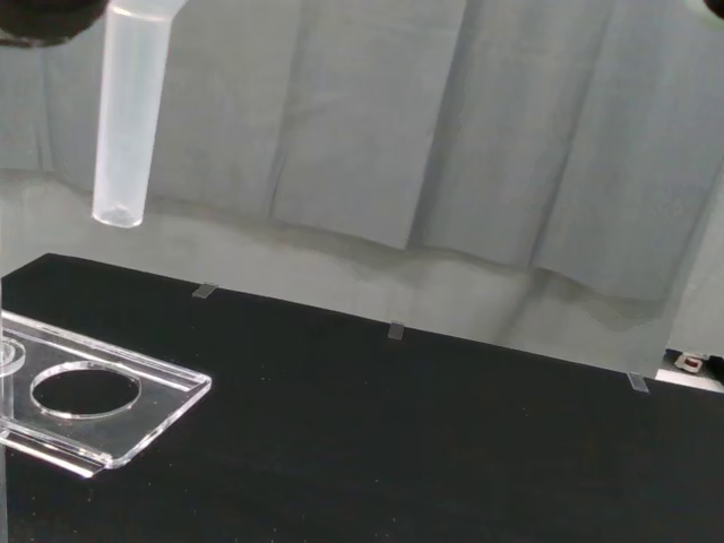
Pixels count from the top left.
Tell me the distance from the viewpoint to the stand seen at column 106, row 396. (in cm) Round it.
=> 62
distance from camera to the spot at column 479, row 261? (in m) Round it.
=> 1.19
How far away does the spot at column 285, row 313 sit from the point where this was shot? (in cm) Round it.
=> 84
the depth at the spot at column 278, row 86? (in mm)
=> 1051
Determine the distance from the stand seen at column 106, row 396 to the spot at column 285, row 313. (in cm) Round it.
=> 26
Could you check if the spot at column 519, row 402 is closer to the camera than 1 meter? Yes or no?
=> yes
